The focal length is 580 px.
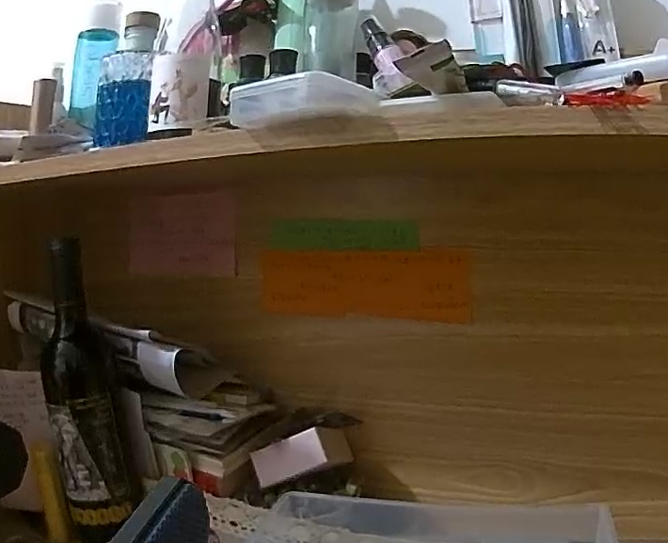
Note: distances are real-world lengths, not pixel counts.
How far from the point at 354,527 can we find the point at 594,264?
0.297 m

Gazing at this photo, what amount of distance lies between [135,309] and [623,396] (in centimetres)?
51.9

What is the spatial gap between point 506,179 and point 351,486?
0.994 ft

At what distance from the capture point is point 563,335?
18.33 inches

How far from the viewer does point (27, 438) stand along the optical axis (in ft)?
1.706

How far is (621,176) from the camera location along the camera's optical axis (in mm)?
433

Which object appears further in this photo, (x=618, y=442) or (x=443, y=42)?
(x=618, y=442)

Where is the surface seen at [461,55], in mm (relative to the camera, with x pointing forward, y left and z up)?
(434, -95, 174)

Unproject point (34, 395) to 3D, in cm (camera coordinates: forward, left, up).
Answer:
(51.8, 30.5, -11.3)

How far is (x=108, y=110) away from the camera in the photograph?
0.408 metres

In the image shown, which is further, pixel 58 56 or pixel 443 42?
pixel 58 56

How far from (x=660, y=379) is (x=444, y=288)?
0.207m

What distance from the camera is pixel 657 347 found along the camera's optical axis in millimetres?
432

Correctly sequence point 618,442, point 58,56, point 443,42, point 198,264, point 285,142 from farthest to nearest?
point 58,56, point 198,264, point 618,442, point 285,142, point 443,42

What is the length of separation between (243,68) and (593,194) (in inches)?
11.82

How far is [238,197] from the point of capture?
1.893ft

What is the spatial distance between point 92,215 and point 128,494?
340 mm

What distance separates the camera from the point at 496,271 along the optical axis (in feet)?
1.588

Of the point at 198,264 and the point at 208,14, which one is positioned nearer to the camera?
the point at 208,14

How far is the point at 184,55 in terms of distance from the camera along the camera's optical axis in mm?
379

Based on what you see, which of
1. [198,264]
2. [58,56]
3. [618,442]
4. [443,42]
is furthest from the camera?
[58,56]

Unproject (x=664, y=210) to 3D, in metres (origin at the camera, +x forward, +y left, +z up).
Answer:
(0.421, -0.268, 0.056)

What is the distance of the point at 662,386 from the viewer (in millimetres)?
432
